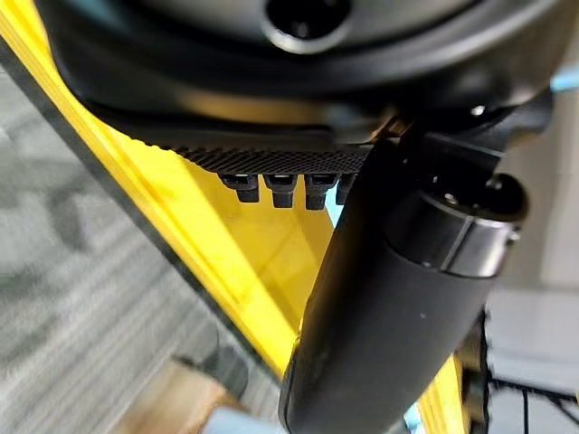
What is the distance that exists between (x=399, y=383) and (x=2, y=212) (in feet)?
2.221

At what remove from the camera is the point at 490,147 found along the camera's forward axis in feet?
0.183

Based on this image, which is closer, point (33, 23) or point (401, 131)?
point (401, 131)

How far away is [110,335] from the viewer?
0.588 m

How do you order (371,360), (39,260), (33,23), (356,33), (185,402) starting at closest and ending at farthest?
1. (356,33)
2. (371,360)
3. (33,23)
4. (39,260)
5. (185,402)

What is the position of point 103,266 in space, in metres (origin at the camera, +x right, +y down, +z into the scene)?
(-0.425, 0.082, 0.585)

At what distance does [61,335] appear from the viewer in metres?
0.525

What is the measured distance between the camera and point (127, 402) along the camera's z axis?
1.985ft

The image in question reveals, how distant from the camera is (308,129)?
0.062 metres

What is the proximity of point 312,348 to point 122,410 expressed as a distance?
0.740m

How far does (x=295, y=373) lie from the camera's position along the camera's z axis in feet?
0.323

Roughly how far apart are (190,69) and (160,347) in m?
0.769

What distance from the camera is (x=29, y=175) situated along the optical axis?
49.9cm

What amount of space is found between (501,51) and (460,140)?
0.060ft

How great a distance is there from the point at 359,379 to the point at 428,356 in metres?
0.021

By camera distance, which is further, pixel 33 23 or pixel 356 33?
pixel 33 23

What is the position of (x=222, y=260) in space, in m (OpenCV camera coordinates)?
(-0.174, 0.071, 0.587)

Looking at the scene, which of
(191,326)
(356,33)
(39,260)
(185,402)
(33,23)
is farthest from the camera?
(191,326)

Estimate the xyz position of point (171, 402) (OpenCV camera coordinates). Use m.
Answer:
(-0.279, 0.371, 0.581)

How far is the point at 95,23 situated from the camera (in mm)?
43

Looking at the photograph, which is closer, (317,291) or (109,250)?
(317,291)

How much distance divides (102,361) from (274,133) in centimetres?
72.5

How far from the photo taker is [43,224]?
0.513 metres
